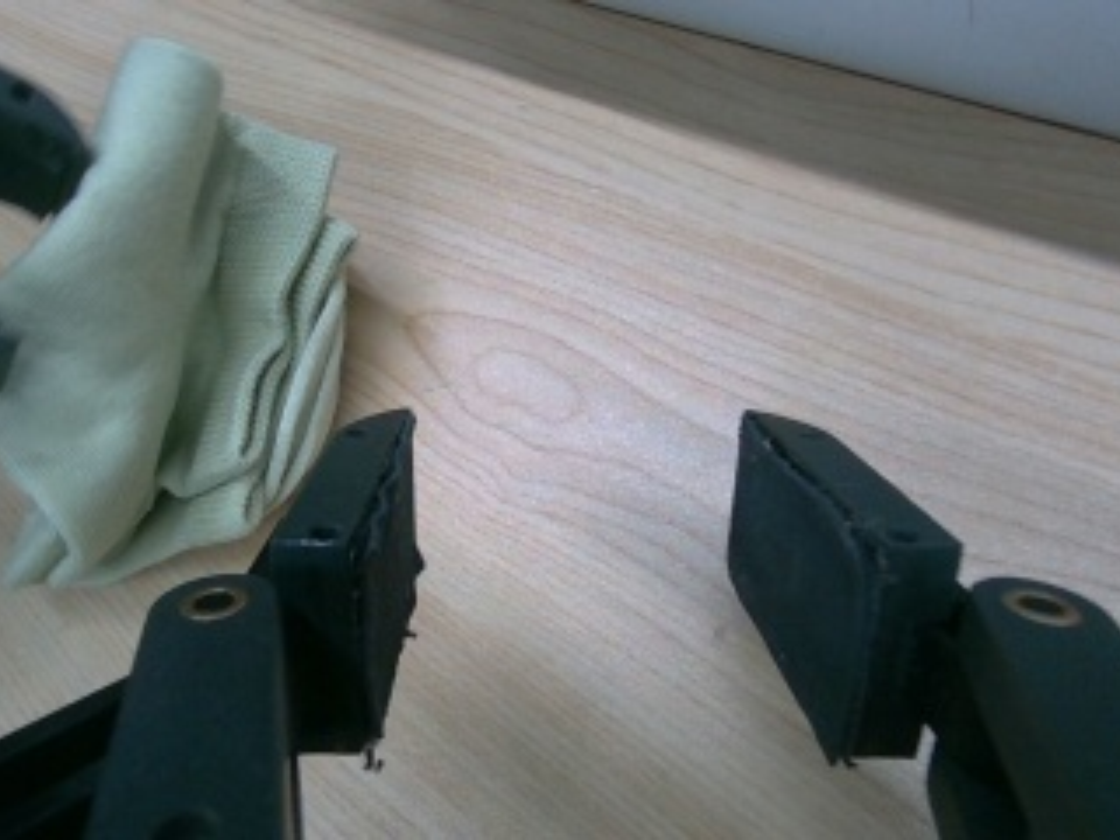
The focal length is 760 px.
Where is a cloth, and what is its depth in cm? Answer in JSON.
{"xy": [169, 302], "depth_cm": 13.3}
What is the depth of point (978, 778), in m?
0.06
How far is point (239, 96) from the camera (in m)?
0.21
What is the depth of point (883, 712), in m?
0.07
